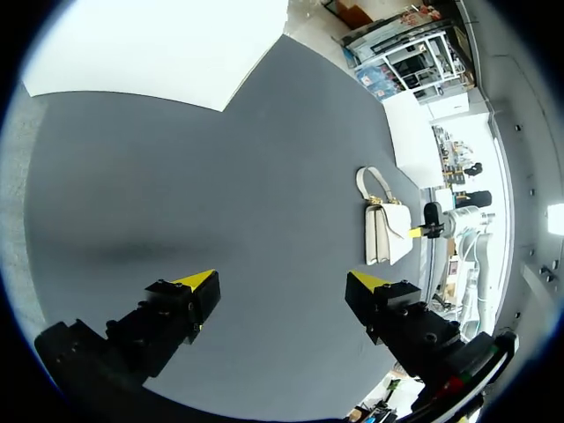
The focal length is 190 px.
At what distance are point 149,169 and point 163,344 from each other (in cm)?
18.7

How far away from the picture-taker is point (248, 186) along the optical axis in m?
0.238

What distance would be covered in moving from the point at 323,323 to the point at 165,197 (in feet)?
1.083

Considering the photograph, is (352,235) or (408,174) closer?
(352,235)

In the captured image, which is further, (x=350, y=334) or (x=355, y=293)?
(x=350, y=334)

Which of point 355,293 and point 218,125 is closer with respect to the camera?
point 355,293

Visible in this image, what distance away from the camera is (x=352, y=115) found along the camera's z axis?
0.418m

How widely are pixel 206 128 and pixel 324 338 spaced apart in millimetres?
410

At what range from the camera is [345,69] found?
227.5 cm

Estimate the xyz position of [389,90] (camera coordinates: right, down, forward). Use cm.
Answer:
(188.3, -208.6, 234.4)

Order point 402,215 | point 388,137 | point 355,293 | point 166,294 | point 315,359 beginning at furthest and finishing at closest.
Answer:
1. point 388,137
2. point 402,215
3. point 315,359
4. point 355,293
5. point 166,294

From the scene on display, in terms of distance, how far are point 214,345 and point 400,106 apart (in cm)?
88.5

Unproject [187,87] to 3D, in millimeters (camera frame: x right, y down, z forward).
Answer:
(-105, -137, 155)

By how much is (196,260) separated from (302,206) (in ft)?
0.570

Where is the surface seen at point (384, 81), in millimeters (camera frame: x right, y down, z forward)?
(1752, -2190, 2252)

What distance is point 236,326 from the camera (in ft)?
0.682

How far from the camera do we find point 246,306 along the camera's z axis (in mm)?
220

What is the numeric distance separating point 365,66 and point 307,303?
11.596ft

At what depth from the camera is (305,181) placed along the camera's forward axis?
0.296 m

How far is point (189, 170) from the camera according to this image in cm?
19.5

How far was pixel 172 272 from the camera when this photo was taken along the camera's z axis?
0.174 m

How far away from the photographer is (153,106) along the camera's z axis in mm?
166

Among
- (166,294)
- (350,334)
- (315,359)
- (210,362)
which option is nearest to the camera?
(166,294)
